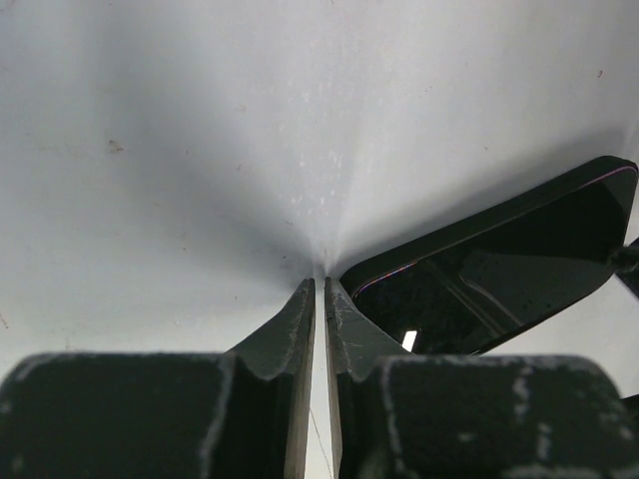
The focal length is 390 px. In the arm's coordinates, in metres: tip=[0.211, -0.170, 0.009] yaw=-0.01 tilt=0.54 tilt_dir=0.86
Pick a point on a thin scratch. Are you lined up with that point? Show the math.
Thin scratch: pixel (324, 456)
Where the gripper would land: (315, 284)
Error right in the picture ≈ 0.004 m
Error up in the picture ≈ -0.110 m
Picture right, in the arm's axes = (cos(yaw), sin(yaw)) = (cos(-0.01), sin(-0.01)) = (1.000, -0.010)
Picture up, in the arm's axes = (-sin(yaw), cos(yaw)) = (0.010, 1.000)
Move = error right × picture right + error up × picture up = 0.004 × (1.000, -0.010) + (-0.110) × (0.010, 1.000) = (0.003, -0.110) m
Target = tip + move = (0.211, -0.170) + (0.003, -0.110) = (0.214, -0.280) m
Distance to move = √(0.003² + (-0.110)²) = 0.110 m
Lined up (within 0.02 m)? 0.110 ≥ 0.02, so no
